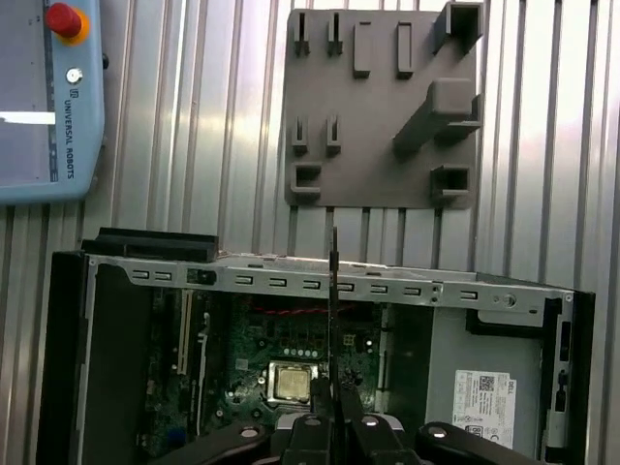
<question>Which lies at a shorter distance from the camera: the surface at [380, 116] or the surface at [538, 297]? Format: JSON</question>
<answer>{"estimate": "surface at [538, 297]"}</answer>
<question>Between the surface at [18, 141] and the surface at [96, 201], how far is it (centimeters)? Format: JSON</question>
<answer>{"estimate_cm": 9.1}</answer>
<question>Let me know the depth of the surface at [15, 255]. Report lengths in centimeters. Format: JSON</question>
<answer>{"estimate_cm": 42.1}</answer>
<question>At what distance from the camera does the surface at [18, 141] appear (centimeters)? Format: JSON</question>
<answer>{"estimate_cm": 38.7}</answer>
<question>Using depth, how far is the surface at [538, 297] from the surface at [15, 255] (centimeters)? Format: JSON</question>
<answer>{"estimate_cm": 50.5}</answer>
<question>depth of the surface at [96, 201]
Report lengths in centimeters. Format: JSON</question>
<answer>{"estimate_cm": 42.1}</answer>
